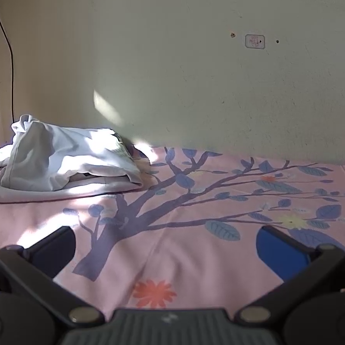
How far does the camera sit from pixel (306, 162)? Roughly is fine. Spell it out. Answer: nineteen inches
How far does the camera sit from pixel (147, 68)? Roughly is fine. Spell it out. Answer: twenty inches
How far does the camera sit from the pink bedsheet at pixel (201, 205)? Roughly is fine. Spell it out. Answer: thirteen inches
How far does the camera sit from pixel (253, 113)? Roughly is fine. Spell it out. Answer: nineteen inches
